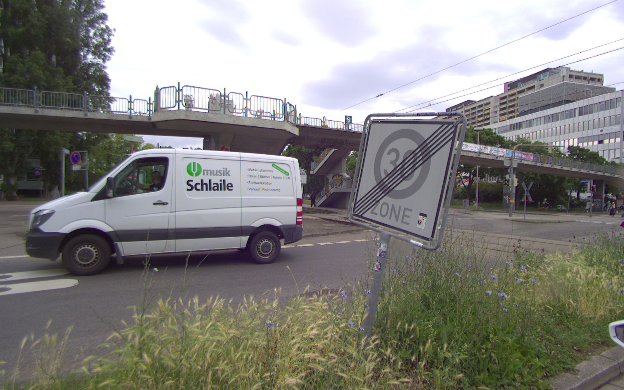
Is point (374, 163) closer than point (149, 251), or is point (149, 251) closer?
point (374, 163)

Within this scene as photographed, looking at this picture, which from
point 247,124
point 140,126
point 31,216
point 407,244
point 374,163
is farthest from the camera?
point 140,126

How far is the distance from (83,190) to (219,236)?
2.48 m

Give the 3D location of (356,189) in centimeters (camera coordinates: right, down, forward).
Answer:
(33, -6, 253)

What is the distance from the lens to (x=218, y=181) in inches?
261

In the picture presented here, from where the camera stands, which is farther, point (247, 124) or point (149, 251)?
point (247, 124)

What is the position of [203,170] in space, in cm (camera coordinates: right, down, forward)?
(-224, -53, 647)

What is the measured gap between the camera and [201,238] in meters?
6.40

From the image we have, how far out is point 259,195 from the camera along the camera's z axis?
6.98m

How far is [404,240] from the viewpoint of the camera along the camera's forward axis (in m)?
10.4

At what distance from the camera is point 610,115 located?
248 feet

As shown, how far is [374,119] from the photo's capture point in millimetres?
2639

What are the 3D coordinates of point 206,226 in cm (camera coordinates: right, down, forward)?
(-216, 56, 643)

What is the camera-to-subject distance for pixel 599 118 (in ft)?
255

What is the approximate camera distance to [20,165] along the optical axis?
36.0 meters

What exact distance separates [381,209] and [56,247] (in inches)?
232

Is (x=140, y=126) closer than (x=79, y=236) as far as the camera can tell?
No

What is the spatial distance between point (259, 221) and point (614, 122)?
10020 cm

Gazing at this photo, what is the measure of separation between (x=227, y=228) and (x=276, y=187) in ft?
4.44

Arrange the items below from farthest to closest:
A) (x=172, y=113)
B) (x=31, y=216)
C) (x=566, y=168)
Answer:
(x=566, y=168) > (x=172, y=113) > (x=31, y=216)

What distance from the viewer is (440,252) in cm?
822

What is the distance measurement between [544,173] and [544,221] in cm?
3805

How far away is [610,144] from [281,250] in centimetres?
9842
